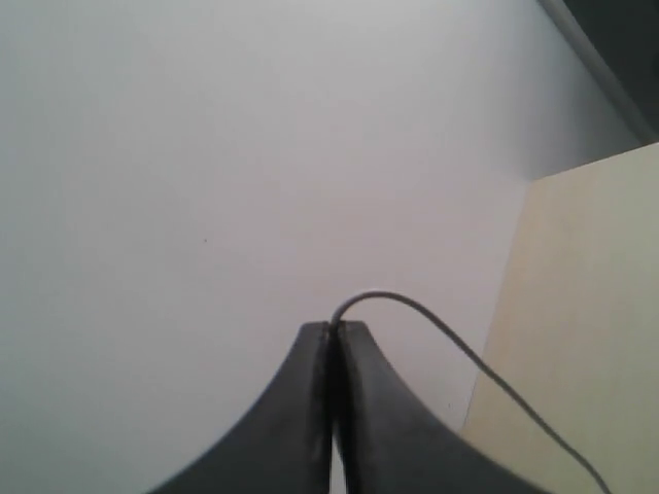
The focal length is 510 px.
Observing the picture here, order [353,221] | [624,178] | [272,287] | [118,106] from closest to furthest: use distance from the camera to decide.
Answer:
1. [118,106]
2. [272,287]
3. [353,221]
4. [624,178]

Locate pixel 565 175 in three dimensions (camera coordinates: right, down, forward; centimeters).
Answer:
(49.6, -10.2, 106.5)

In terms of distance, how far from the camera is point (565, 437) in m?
0.713

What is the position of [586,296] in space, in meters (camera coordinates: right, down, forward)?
(0.423, 0.119, 0.837)

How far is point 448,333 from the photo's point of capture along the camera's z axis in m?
0.873

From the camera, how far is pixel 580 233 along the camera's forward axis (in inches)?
36.81

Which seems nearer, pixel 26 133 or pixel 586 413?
pixel 26 133

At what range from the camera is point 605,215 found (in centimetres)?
91.9

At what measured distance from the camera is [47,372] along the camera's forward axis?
0.509 meters

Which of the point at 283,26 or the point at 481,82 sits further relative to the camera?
the point at 481,82

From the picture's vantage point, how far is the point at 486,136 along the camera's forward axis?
3.509 feet

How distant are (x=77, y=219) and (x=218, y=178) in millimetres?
180

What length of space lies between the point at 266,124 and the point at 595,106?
1.092 metres

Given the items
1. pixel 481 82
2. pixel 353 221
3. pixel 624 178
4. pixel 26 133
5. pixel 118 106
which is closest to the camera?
pixel 26 133

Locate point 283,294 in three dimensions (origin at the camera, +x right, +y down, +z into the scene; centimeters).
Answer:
(-6.0, 9.6, 69.0)

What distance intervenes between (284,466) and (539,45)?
143.5 cm

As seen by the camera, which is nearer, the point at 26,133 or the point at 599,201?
the point at 26,133

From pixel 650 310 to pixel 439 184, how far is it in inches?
15.09

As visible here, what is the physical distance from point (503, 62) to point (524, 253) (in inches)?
18.23

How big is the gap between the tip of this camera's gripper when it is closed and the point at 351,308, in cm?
65.2

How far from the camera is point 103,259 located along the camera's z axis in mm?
563

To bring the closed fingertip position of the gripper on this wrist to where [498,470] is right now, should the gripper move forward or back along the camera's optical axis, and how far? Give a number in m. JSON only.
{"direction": "back", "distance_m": 0.057}

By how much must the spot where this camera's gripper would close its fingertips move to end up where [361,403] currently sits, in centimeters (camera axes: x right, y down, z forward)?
(0.4, -0.3, -3.8)

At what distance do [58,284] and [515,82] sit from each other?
1049mm

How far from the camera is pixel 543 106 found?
1.241 m

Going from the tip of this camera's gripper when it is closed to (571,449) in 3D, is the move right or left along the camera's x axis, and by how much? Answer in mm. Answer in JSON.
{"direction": "right", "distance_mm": 327}

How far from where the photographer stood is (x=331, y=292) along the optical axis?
73.9 cm
